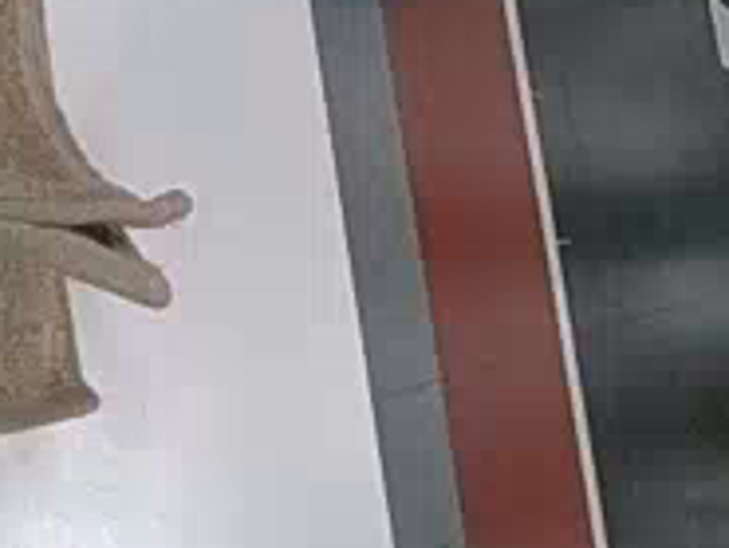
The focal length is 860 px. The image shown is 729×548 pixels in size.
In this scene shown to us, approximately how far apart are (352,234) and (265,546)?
5.151 feet

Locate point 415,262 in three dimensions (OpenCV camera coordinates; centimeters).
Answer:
(12.0, -3.2, 215.6)

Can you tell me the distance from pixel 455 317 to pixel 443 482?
16.79 inches

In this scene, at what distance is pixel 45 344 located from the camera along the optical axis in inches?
11.14

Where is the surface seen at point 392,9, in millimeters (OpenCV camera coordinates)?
(68, -702, 2256)

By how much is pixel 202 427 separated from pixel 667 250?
4.15 meters

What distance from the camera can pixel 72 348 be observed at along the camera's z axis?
0.29 meters

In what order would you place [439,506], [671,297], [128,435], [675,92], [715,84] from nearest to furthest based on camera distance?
[128,435] → [439,506] → [671,297] → [675,92] → [715,84]

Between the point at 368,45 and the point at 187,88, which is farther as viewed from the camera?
the point at 368,45

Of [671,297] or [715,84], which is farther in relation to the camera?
[715,84]

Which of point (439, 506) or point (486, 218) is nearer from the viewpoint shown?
point (439, 506)

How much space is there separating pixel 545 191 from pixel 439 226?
2.703 ft

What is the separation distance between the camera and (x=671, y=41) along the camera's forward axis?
5.03 m

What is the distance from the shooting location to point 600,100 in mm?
3724

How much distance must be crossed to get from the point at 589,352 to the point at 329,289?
9.150ft

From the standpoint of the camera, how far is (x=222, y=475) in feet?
1.21

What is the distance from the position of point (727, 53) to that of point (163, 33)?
6.87 meters

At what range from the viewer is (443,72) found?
8.081 ft

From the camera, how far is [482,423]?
234.6 cm

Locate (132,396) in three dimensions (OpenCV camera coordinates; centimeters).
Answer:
(-9.2, 4.8, 33.1)

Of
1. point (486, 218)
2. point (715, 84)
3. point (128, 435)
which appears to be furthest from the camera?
point (715, 84)

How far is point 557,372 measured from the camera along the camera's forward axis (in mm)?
2829

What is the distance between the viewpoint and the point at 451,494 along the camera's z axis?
2140 mm
